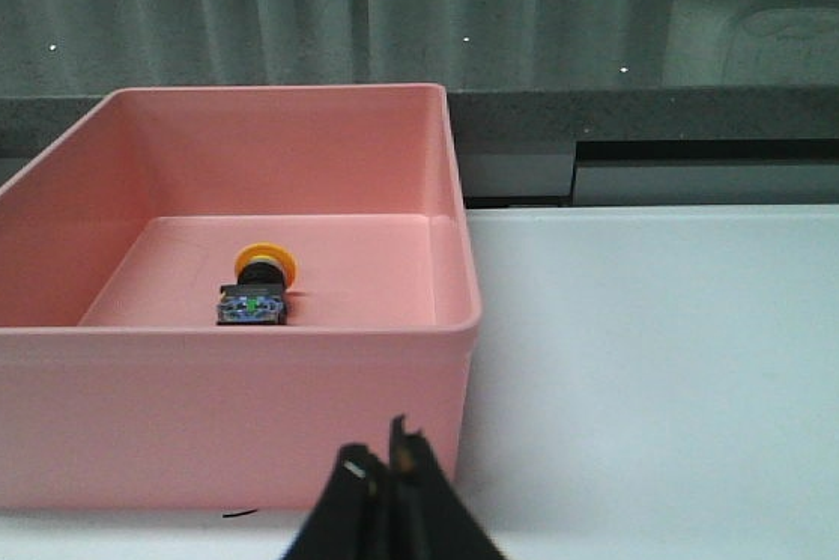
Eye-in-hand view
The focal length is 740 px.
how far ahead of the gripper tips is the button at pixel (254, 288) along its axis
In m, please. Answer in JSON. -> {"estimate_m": 0.303}
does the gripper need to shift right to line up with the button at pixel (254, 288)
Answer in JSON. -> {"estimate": false}
